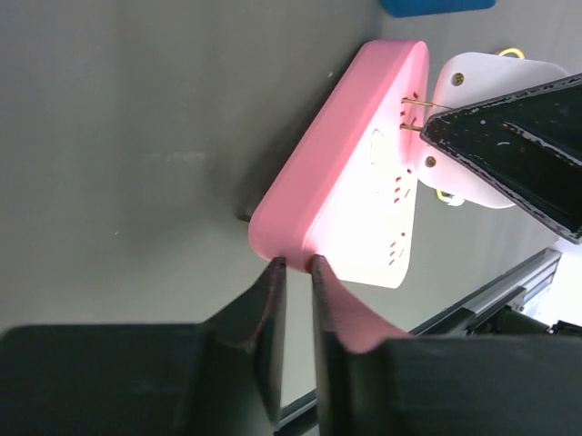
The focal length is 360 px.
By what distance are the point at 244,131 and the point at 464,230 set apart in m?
0.286

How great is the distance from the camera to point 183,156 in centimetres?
14.7

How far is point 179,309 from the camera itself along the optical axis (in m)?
0.169

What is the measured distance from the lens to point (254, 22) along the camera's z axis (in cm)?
14.8

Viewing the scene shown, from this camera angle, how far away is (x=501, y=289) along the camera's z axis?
0.508m

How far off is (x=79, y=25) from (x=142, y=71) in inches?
0.87

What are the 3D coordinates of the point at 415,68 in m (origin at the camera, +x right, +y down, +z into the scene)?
(0.060, -0.076, 0.178)

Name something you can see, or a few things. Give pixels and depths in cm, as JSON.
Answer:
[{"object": "pink socket strip", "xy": [356, 172], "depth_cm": 15.7}]

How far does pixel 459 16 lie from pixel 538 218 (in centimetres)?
17.5

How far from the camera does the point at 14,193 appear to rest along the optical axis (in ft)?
0.374

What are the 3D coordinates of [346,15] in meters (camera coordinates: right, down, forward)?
(0.026, -0.103, 0.179)

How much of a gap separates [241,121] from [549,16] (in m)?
0.354

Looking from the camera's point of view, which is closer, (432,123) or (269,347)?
(269,347)

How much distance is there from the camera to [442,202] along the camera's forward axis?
1.024 feet

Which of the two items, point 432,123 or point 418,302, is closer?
point 432,123

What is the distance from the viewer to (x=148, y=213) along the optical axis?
5.71 inches

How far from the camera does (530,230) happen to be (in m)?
0.531

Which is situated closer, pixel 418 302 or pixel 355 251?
pixel 355 251
